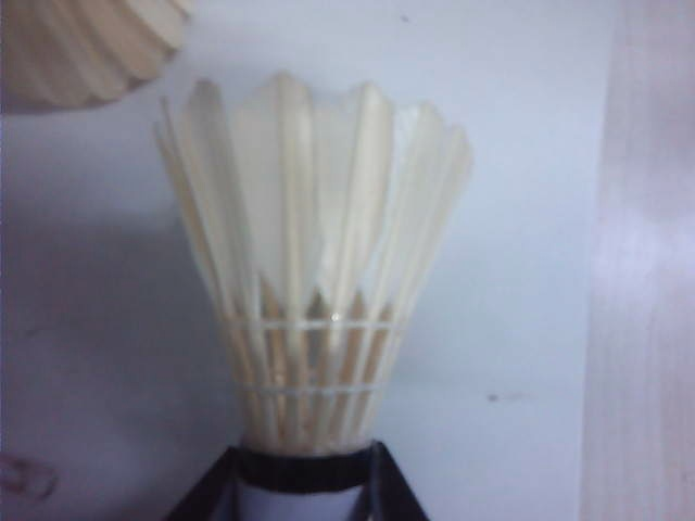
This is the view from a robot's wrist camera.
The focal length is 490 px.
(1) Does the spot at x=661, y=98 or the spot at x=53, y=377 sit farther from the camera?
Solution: spot at x=661, y=98
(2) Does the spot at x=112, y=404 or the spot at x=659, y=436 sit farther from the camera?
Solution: spot at x=659, y=436
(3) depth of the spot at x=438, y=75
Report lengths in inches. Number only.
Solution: 5.8
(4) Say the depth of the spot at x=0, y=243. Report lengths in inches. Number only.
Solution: 5.2
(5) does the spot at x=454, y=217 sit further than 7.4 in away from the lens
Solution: No.
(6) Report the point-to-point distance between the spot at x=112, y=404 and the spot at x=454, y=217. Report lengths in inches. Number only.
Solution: 4.0
